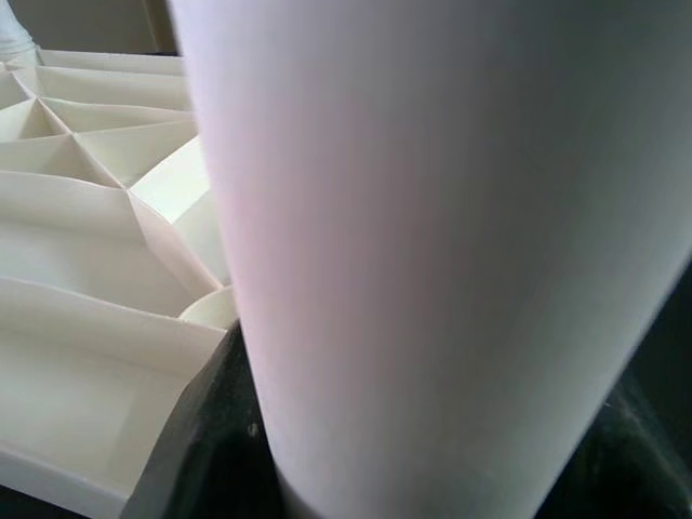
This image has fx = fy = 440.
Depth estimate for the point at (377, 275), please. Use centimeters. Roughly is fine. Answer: 5 centimeters
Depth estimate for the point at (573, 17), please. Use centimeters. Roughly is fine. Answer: 3 centimeters
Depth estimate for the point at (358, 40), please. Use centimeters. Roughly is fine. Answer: 4 centimeters
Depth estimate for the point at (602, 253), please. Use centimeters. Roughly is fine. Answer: 4 centimeters
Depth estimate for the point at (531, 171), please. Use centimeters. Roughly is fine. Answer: 4 centimeters
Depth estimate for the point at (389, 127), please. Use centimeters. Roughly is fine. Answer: 4 centimeters
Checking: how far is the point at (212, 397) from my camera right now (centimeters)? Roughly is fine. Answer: 6 centimeters
